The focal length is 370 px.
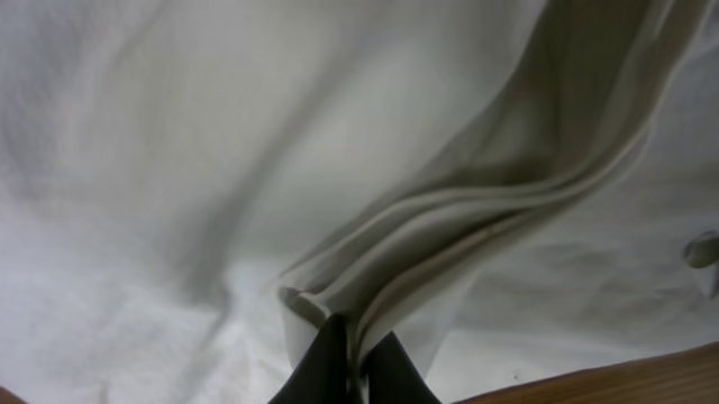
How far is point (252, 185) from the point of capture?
0.296 ft

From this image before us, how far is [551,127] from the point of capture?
0.303 ft

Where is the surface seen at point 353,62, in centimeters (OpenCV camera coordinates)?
(-0.1, -3.0, 7.8)

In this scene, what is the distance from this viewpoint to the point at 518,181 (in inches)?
3.84

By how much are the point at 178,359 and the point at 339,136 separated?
90 mm

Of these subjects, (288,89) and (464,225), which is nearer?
(288,89)

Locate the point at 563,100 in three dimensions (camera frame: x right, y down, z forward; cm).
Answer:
(5.1, -2.5, 9.0)

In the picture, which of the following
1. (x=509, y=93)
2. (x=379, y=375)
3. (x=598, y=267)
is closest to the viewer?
(x=379, y=375)

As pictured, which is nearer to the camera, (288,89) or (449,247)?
(288,89)

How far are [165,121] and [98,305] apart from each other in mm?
61

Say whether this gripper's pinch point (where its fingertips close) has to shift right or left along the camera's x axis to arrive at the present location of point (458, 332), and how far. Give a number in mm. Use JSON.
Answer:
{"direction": "right", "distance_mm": 35}

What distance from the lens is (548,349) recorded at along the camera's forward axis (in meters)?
0.135

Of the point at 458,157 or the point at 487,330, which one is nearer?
the point at 458,157

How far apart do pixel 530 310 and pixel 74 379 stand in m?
0.151

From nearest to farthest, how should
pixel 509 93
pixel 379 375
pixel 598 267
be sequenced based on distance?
pixel 379 375, pixel 509 93, pixel 598 267

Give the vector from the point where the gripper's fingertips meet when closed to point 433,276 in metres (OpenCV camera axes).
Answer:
(0.022, -0.012, 0.011)

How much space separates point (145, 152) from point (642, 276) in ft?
0.500

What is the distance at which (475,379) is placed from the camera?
14.2 centimetres

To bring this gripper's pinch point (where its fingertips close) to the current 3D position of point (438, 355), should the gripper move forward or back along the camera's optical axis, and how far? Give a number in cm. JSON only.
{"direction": "forward", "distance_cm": 3.5}

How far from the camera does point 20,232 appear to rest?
88 mm

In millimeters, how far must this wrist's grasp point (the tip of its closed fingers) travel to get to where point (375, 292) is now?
15

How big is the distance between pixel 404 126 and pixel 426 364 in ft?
0.295

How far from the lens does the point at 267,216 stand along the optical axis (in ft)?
0.316

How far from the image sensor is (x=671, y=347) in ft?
0.452

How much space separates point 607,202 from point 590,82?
36 mm

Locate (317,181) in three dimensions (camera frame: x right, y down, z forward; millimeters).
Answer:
(-11, -5, 93)

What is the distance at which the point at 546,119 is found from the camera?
0.091 m
